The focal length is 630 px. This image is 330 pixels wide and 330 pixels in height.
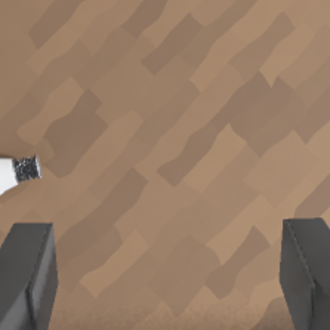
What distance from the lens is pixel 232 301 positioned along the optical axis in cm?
30.7

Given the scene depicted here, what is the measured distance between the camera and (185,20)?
1.027 ft

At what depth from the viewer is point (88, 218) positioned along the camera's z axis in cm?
30.5

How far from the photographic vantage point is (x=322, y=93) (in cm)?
31.6

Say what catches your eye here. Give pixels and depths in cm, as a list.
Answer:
- bulb (0,175): 28.6 cm

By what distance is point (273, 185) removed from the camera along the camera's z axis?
0.31m
